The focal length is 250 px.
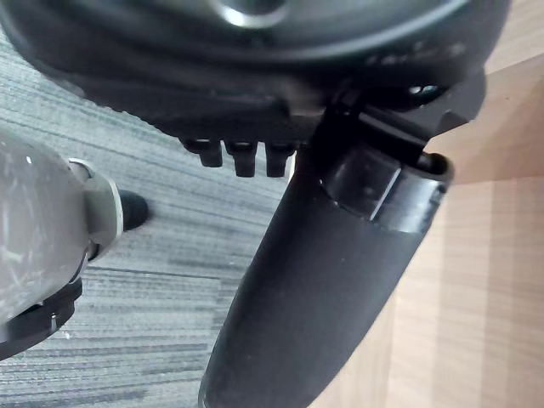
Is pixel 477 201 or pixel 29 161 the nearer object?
pixel 29 161

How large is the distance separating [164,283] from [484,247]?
0.64 metres

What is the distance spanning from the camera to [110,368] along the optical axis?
40.3 centimetres

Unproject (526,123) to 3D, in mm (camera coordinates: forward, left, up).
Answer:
(332, -323, 123)

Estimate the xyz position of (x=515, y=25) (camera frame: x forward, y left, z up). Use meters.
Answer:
(0.228, -0.216, 0.177)

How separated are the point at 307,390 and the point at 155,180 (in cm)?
45.8

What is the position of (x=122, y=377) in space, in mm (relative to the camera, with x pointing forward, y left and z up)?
(411, 257, -260)

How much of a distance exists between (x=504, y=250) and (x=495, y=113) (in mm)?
318

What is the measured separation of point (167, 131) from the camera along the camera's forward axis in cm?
7.2

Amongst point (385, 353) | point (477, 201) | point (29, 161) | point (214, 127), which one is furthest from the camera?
point (385, 353)

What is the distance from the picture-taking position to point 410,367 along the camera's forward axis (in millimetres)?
607

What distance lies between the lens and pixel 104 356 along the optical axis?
0.40 meters

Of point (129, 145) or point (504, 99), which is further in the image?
point (129, 145)

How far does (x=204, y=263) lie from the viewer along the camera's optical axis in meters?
0.48

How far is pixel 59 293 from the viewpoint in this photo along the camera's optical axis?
12.3 centimetres

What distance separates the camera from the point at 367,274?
0.169ft

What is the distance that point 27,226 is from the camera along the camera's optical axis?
0.09m

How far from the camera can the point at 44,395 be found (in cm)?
36.0

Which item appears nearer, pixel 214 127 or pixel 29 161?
pixel 214 127

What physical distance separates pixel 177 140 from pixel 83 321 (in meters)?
0.33

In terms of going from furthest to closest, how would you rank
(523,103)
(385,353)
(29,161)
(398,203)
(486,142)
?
(385,353) → (486,142) → (523,103) → (29,161) → (398,203)

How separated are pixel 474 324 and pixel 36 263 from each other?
682mm

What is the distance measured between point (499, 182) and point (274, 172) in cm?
61.2
